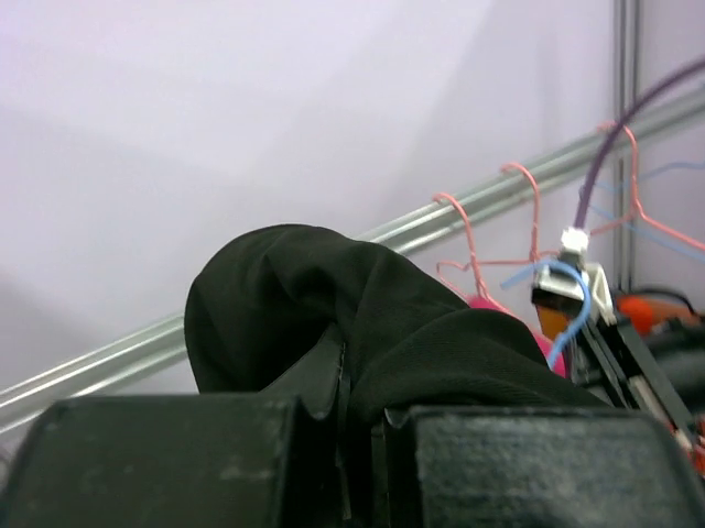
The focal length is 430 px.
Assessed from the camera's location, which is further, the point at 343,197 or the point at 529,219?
the point at 529,219

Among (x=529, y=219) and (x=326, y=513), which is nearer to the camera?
(x=326, y=513)

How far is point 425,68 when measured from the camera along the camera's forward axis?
0.655 m

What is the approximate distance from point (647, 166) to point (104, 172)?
0.937m

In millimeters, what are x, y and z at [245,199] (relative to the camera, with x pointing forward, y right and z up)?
(618, -162, 93)

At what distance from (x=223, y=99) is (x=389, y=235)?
0.335 metres

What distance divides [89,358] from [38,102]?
0.347m

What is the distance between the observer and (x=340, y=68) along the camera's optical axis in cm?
60.7

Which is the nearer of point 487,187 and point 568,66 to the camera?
point 487,187

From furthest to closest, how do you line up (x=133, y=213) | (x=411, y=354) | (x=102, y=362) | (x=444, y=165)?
(x=444, y=165)
(x=133, y=213)
(x=102, y=362)
(x=411, y=354)

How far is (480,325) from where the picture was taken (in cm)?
10.6

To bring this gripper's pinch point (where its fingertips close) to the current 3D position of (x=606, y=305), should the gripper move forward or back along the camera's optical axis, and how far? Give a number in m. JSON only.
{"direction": "forward", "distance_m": 0.150}

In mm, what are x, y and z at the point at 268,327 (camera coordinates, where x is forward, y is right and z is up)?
(150, -31, -22)

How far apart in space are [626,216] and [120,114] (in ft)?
3.130

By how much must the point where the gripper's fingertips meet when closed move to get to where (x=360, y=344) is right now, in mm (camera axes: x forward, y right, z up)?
(-45, 0, 0)

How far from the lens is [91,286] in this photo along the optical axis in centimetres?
57.7

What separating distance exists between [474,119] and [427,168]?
4.52 inches

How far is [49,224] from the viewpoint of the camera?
1.753 feet

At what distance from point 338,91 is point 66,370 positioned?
482mm

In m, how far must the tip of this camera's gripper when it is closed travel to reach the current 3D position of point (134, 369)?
0.264

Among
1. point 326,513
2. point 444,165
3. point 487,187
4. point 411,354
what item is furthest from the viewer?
point 444,165

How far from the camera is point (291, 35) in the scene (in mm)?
569

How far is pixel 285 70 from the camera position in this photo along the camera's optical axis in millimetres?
581

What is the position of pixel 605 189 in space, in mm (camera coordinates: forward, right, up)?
(888, 515, 156)

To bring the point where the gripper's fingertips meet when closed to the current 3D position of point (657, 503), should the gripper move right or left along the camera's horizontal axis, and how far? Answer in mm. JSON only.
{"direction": "right", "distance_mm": 19}

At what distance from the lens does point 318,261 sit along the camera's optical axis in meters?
0.133

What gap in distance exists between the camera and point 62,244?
54.7 cm
